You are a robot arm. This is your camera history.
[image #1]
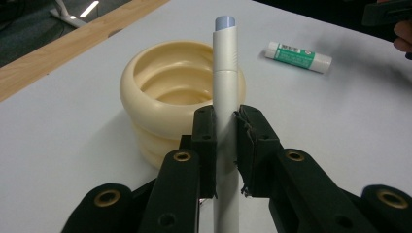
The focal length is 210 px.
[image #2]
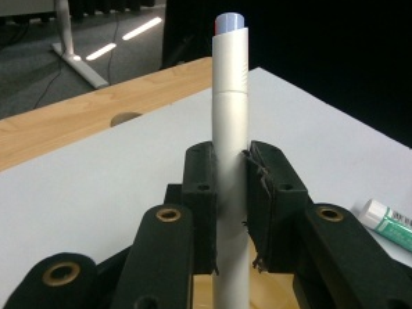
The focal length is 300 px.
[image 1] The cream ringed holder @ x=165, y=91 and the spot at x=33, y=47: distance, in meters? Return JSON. {"value_m": 1.54}
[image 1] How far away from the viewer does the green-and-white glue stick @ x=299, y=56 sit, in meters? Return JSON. {"value_m": 0.32}
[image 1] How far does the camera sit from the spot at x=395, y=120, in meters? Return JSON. {"value_m": 0.28}
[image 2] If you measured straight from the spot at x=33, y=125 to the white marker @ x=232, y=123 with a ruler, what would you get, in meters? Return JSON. {"value_m": 0.31}
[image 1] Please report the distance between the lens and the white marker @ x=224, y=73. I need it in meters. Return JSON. {"value_m": 0.09}
